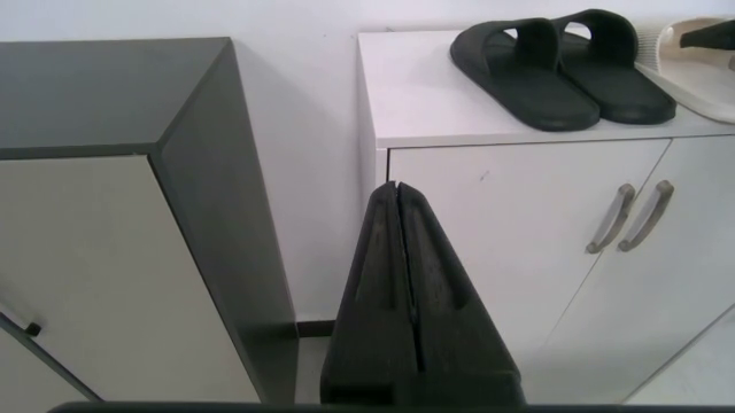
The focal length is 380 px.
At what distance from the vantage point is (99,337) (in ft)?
1.522

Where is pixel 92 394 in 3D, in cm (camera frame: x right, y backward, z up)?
(-40.2, -54.4, -26.6)

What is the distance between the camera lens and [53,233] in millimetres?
360

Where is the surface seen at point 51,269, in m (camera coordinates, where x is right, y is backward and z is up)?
(-0.329, -0.387, -0.059)

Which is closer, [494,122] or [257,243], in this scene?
[494,122]

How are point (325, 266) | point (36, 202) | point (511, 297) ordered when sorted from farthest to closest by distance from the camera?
1. point (325, 266)
2. point (511, 297)
3. point (36, 202)

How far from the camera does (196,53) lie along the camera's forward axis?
469 millimetres

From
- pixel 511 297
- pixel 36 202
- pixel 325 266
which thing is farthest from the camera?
pixel 325 266

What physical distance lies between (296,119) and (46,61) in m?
0.319

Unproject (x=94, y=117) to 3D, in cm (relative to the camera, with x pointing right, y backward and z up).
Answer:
(-25.9, -35.4, 9.1)

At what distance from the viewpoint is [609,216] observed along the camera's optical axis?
1.333 feet

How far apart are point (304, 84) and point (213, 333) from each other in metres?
0.374

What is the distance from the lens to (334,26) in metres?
0.517

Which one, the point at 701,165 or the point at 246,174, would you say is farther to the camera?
the point at 246,174

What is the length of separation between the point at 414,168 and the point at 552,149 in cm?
12.9

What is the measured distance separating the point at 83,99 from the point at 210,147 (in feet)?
0.424

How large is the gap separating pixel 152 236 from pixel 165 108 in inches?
5.07

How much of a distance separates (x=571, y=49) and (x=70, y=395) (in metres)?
0.828

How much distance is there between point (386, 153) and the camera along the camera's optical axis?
34.5 centimetres

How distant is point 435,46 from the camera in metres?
0.479

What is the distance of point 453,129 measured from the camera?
0.339 metres

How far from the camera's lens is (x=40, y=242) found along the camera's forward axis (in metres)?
0.365
